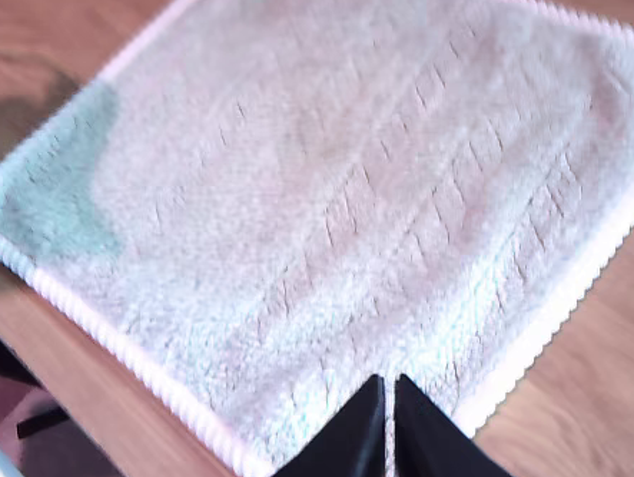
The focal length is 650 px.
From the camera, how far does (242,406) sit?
0.877ft

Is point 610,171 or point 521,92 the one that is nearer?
point 610,171

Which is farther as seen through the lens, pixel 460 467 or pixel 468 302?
pixel 468 302

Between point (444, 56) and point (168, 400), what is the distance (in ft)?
0.704

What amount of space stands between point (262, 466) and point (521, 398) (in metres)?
0.104

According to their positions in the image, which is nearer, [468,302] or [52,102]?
[468,302]

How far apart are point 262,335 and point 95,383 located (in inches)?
3.00

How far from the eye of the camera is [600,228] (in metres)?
0.269

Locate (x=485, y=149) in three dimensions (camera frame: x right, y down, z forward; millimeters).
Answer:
(79, -42, 300)

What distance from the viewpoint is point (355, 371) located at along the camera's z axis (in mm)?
263

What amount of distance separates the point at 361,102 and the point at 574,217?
0.396 ft

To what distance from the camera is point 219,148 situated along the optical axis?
0.336 meters

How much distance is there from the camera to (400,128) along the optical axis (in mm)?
316

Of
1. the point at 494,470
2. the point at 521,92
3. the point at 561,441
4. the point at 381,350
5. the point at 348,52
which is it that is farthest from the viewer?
the point at 348,52

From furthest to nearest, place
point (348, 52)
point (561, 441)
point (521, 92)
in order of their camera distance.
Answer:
point (348, 52) > point (521, 92) > point (561, 441)

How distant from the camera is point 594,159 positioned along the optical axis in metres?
0.286

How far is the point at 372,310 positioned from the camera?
0.274 m

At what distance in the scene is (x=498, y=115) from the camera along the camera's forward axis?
0.309 meters

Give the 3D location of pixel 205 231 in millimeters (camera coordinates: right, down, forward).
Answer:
(-53, -3, 314)

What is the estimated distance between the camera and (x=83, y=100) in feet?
1.233

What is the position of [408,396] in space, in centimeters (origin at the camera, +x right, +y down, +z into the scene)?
(1.7, 2.9, 11.8)

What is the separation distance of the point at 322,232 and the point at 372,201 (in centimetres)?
2.7

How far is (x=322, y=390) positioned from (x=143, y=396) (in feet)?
0.256
